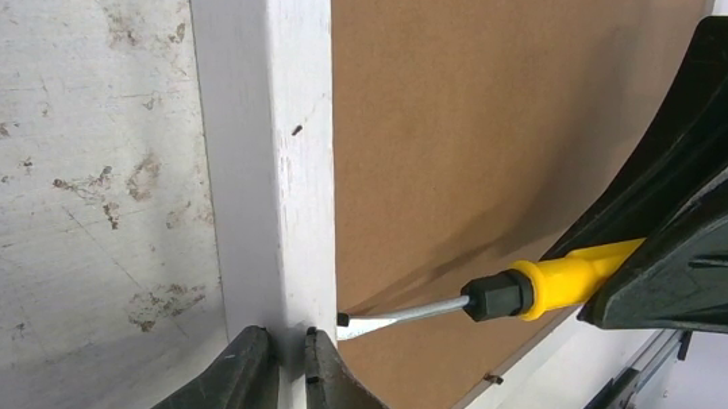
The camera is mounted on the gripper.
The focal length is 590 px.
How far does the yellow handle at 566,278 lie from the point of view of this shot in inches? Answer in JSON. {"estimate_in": 7.5}
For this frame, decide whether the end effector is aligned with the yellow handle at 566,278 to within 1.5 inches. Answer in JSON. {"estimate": false}
